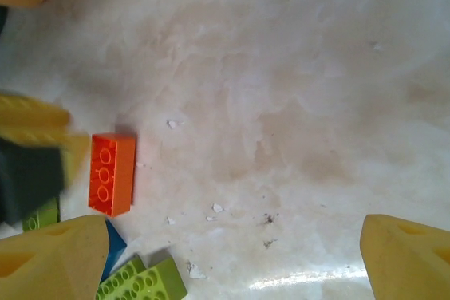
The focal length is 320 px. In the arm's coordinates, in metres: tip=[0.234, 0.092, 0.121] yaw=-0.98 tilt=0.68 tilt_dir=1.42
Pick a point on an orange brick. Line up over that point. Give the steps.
Orange brick: at (112, 162)
Spot straight below the gripper: (328, 168)
Offset right in the picture ≈ -0.168 m
Offset up in the picture ≈ -0.008 m
Picture right, in the arm's axes = (cos(yaw), sin(yaw)) = (cos(-0.98), sin(-0.98)) = (0.557, -0.830)
Picture up, in the arm's axes = (-sin(yaw), cos(yaw)) = (0.830, 0.557)
Move = offset right × picture right + offset up × picture up = -0.168 × (0.557, -0.830) + (-0.008) × (0.830, 0.557) = (-0.100, 0.135) m
Goal = tip + move = (0.234, 0.092) + (-0.100, 0.135) = (0.134, 0.227) m
Length of the move = √((-0.100)² + 0.135²) = 0.168 m
Lined up before the move (within 0.02 m)? 0.168 ≥ 0.02, so no
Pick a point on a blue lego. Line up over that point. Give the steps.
Blue lego: at (117, 244)
Spot straight below the gripper: (328, 168)
Offset right in the picture ≈ -0.178 m
Offset up in the picture ≈ -0.083 m
Picture right, in the arm's axes = (cos(yaw), sin(yaw)) = (cos(-0.98), sin(-0.98)) = (0.557, -0.830)
Picture up, in the arm's axes = (-sin(yaw), cos(yaw)) = (0.830, 0.557)
Move = offset right × picture right + offset up × picture up = -0.178 × (0.557, -0.830) + (-0.083) × (0.830, 0.557) = (-0.168, 0.102) m
Goal = tip + move = (0.234, 0.092) + (-0.168, 0.102) = (0.066, 0.194) m
Length of the move = √((-0.168)² + 0.102²) = 0.197 m
Lined up before the move (within 0.02 m)? 0.197 ≥ 0.02, so no
